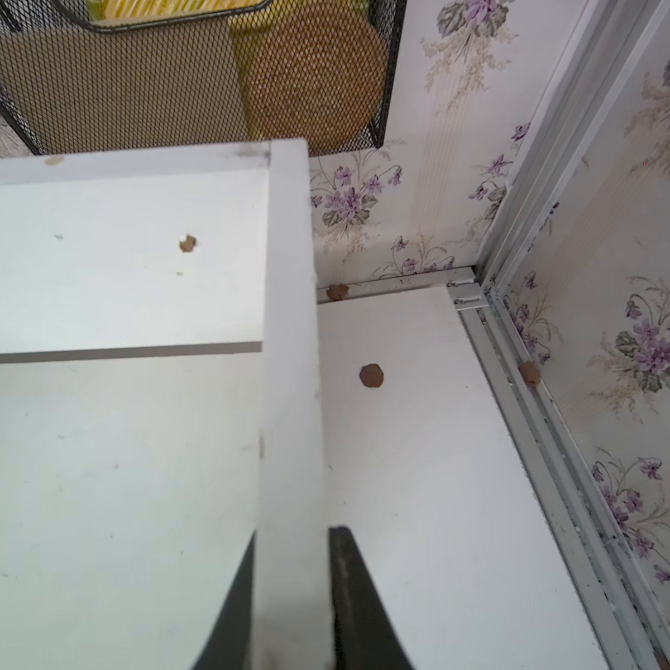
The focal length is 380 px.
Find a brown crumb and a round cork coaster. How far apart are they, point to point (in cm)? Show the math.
Brown crumb: at (372, 375), depth: about 46.6 cm
Round cork coaster: at (316, 80), depth: about 26.2 cm
Difference in the image plane: about 22.8 cm
Depth difference = 46.6 - 26.2 = 20.4 cm
Straight-line distance = sqrt(difference in the image plane^2 + depth difference^2) = sqrt(22.8^2 + 20.4^2) = 30.6 cm
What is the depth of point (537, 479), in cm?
41.4
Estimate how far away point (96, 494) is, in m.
0.166
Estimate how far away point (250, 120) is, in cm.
28.0
